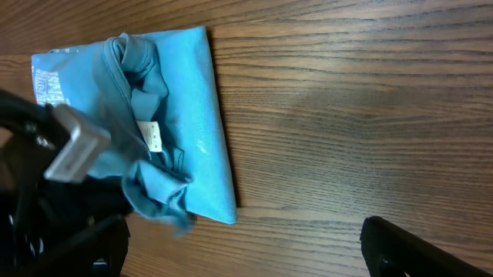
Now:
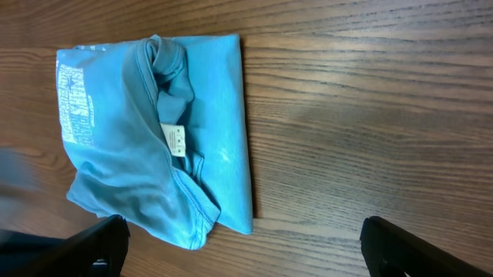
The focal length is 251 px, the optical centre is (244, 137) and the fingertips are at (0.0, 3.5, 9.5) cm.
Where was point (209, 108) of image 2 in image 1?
[182, 102]
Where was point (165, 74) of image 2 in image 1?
[136, 71]
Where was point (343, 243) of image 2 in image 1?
[325, 225]
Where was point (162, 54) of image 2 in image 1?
[131, 51]
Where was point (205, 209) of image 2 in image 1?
[188, 203]
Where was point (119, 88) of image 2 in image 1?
[92, 88]
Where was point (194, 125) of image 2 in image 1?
[170, 120]
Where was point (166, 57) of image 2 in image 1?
[134, 54]
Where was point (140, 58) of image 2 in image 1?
[108, 57]
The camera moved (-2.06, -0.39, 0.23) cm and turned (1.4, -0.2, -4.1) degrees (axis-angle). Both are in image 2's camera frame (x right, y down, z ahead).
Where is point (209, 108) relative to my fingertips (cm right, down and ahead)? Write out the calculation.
In image 1: (182, 102)
Lens distortion: small
With the camera's turn undone = (182, 102) rotated by (-1.4, 0.2, 4.1) degrees = (186, 104)
Shift in x = 186 - 209 = -23 px
Pixels from centre = 186 - 244 = -58 px
Depth = (focal length × move right - pixels from centre × move ahead) / shift = (251 × (-2.06) - (-58) × 0.23) / (-23) = (-517.06 - (-13.34)) / (-23) = -503.72 / (-23) = 21.9 cm
Right of the camera = (x - centre x) × depth / focal length = (209 - 244) × 21.9 / 251 = -3.1 cm
Down from the camera = (y - centre y) × depth / focal length = (108 - 137) × 21.9 / 251 = -2.5 cm
Offset = (right, down, depth) - fingertips = (-3.1, -2.5, 21.9) - (0.0, 3.5, 9.5) = (-3.1, -6.0, 12.4) cm
Between the fingers? no
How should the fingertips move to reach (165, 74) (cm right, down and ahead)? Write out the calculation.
In image 1: (136, 71)
Lens distortion: small
With the camera's turn undone = (136, 71) rotated by (-1.4, 0.2, 4.1) degrees = (142, 70)
Shift in x = 142 - 165 = -23 px
Pixels from centre = 142 - 244 = -102 px
Depth = (focal length × move right - pixels from centre × move ahead) / shift = (251 × (-2.06) - (-102) × 0.23) / (-23) = (-517.06 - (-23.46)) / (-23) = -493.6 / (-23) = 21.5 cm
Right of the camera = (x - centre x) × depth / focal length = (165 - 244) × 21.5 / 251 = -6.8 cm
Down from the camera = (y - centre y) × depth / focal length = (74 - 137) × 21.5 / 251 = -5.4 cm
Offset = (right, down, depth) - fingertips = (-6.8, -5.4, 21.5) - (0.0, 3.5, 9.5) = (-6.8, -8.9, 12.0) cm
Between the fingers? no
